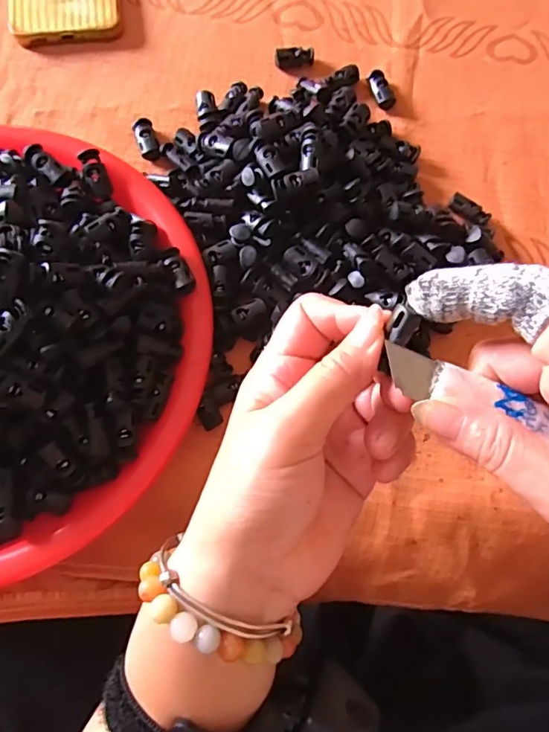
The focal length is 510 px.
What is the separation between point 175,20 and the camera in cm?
37.3

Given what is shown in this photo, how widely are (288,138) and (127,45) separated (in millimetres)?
158

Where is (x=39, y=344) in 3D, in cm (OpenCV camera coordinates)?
(-10.9, -1.0, 23.4)

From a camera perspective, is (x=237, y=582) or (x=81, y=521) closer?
(x=237, y=582)

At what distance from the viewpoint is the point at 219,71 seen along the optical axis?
360 mm

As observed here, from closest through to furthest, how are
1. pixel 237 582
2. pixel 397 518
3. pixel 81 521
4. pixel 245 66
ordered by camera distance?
pixel 237 582
pixel 81 521
pixel 397 518
pixel 245 66

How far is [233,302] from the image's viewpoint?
291mm

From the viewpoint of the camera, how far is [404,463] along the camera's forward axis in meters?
0.203

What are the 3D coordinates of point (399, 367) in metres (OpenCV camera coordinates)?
(0.047, 0.001, 0.190)

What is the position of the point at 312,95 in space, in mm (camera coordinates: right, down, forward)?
(25, -179, 334)

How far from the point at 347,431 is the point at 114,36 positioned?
1.106 ft

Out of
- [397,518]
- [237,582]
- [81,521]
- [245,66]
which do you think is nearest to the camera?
[237,582]

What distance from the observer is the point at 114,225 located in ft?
0.914

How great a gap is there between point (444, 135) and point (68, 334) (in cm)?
28.0

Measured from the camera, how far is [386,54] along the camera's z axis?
0.366m

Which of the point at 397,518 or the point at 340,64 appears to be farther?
the point at 340,64

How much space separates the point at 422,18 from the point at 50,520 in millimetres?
422

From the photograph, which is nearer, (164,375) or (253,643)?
(253,643)

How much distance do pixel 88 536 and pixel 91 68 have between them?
1.038ft

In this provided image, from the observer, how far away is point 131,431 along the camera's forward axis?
25.2 cm

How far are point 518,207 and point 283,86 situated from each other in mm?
181

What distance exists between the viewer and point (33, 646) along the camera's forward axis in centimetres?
25.3

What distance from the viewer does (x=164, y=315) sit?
0.893 ft
